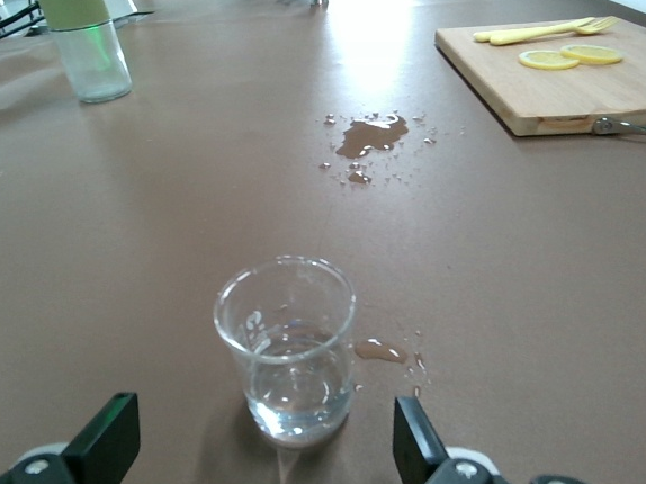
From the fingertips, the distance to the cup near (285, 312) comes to 6.9 cm.
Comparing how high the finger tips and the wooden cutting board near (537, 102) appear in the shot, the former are lower.
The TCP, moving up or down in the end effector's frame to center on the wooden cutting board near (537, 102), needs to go 15.8 cm up.
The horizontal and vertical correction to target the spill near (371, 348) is 4.5 cm to the right and 0.7 cm up.
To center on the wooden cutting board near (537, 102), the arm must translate right.
